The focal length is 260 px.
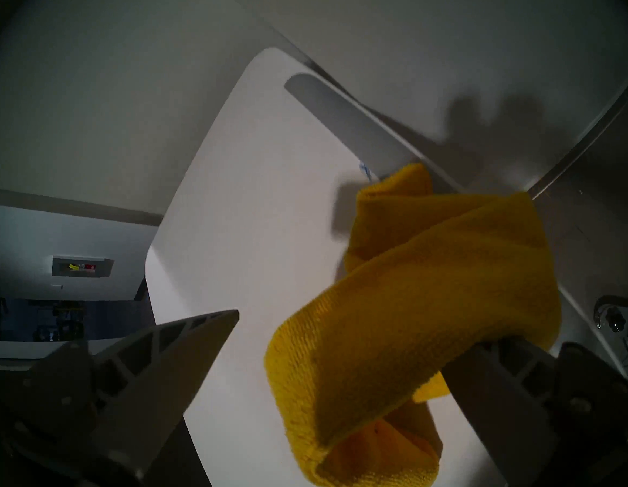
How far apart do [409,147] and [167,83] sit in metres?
0.40

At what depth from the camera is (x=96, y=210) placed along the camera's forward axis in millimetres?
475

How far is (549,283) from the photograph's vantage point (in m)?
0.08

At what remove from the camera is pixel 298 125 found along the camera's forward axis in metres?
0.27

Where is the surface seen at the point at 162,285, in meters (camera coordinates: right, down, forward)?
(-0.265, 0.073, 0.443)

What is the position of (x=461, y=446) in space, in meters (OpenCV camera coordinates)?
(0.096, 0.133, 0.144)

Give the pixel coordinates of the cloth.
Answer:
(409, 311)

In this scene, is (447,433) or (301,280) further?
(301,280)

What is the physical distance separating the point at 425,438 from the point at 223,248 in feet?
0.94

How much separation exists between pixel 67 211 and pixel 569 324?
70.8cm

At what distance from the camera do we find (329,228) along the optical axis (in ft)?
0.74

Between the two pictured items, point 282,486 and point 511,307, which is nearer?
point 511,307

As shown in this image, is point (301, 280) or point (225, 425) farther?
point (225, 425)

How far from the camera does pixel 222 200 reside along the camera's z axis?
34.3cm

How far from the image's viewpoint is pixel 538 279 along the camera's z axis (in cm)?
7.7

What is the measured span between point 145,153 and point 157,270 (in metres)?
0.21

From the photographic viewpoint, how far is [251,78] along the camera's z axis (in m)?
0.34

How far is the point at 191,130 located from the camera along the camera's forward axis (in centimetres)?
45.7
